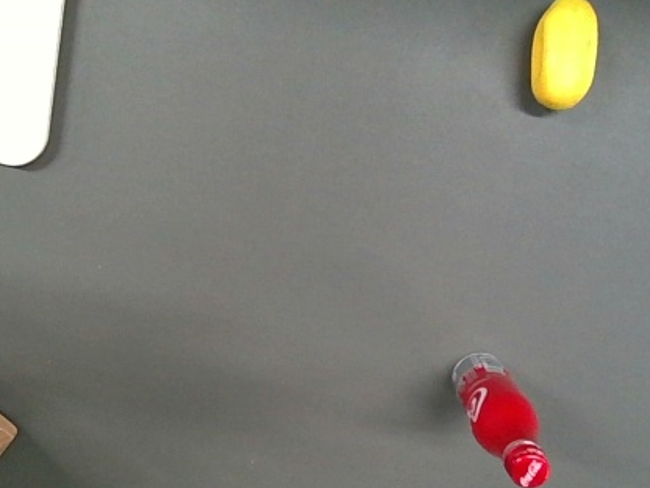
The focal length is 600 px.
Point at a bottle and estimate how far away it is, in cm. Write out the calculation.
Pixel: (499, 410)
Opposite edges: (474, 435), (531, 406)
Apparent size = sqrt((531 - 474)^2 + (435 - 406)^2) = 64 px
Physical size: about 4.9 cm
Depth = focal length * physical size / apparent size = 600 * 4.9 / 64 = 45.9 cm
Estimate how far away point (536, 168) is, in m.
0.526
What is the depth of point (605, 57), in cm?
50.2
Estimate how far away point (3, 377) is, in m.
0.592
